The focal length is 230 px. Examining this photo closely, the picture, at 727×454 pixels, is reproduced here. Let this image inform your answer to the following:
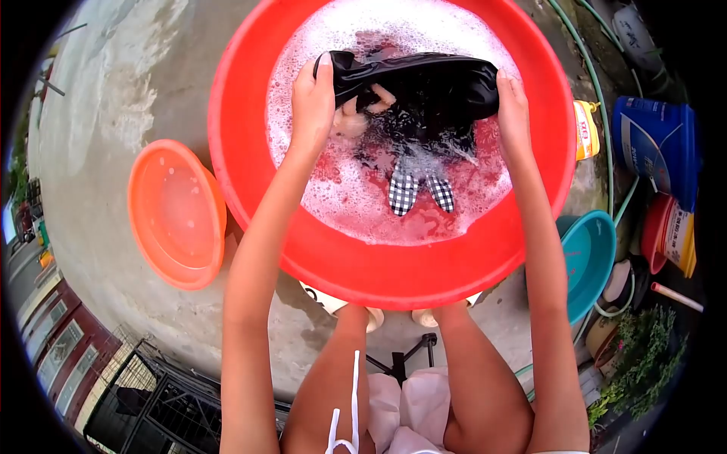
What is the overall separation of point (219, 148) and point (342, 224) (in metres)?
0.26

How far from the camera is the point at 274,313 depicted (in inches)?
23.39

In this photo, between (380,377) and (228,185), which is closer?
(228,185)

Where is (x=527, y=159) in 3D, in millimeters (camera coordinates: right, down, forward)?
(200, -77, 216)

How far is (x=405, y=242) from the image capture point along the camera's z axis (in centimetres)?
44.8

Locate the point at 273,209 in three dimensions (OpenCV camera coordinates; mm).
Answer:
(-89, -16, 230)

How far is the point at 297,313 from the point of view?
0.59m

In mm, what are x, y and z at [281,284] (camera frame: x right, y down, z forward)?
(-197, 151, 556)

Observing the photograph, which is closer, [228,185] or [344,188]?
[228,185]

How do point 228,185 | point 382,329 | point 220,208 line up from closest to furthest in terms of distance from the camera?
point 228,185 < point 220,208 < point 382,329

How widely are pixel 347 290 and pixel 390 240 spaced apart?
6.02 inches

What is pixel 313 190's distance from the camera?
41.3 cm

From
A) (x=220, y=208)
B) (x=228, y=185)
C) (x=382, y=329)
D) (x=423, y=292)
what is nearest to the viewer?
(x=228, y=185)

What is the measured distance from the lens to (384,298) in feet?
1.12

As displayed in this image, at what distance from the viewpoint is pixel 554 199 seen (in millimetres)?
281

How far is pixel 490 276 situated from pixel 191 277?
2.131 feet

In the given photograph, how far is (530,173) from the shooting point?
0.712ft

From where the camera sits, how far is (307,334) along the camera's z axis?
61.0 centimetres

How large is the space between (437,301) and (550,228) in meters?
0.20

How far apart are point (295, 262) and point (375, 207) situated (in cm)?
17.1

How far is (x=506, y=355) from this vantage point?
617mm

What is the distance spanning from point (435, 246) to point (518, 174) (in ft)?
0.76

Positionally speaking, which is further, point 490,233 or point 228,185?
point 490,233
